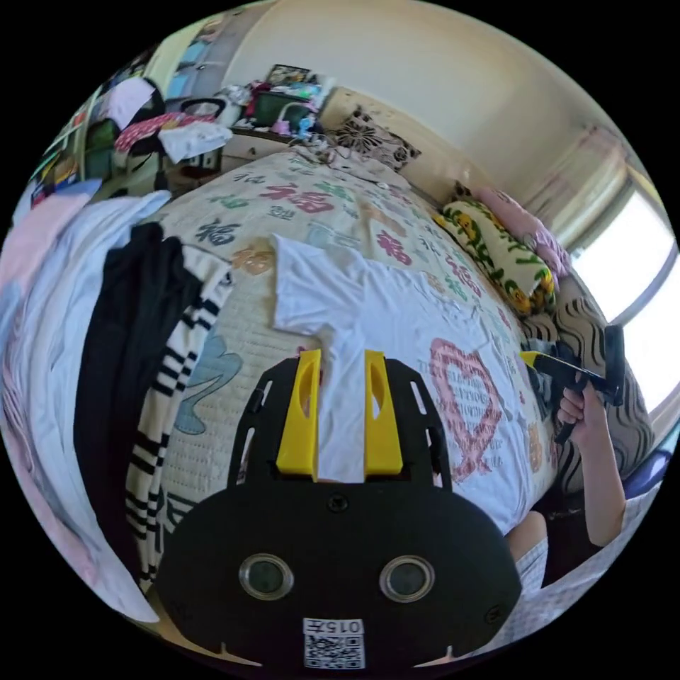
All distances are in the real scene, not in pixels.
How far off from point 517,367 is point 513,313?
2.275 feet

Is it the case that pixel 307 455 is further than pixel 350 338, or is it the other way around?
pixel 350 338

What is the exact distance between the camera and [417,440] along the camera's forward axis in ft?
0.22

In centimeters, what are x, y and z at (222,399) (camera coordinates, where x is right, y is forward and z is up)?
(-13.6, 19.7, -5.9)

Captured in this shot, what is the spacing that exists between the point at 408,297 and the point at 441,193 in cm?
185.4

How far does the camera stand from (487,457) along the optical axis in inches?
12.41

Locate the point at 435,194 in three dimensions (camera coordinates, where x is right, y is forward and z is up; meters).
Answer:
(0.891, 1.449, 1.458)

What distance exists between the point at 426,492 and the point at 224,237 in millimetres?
436

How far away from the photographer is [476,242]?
41.44 inches

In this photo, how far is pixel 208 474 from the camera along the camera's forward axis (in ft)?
0.49

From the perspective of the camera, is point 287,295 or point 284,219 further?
point 284,219

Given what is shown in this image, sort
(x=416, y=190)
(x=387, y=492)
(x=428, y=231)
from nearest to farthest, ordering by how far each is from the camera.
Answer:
(x=387, y=492) → (x=428, y=231) → (x=416, y=190)

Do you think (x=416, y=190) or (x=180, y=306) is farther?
(x=416, y=190)

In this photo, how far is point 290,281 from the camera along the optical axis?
315mm

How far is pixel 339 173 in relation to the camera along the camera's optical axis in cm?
85.8

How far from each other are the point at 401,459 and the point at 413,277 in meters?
0.53

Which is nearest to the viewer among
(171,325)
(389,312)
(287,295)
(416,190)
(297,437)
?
(297,437)

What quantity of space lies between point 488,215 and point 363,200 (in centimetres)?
106.1

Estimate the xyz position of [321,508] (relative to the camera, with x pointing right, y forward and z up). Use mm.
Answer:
(-6, 44, -44)

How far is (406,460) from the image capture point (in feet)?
0.20

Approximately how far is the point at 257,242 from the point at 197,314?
223 millimetres

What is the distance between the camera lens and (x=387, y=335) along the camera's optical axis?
350mm

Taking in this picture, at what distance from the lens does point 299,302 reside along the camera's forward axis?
11.86 inches
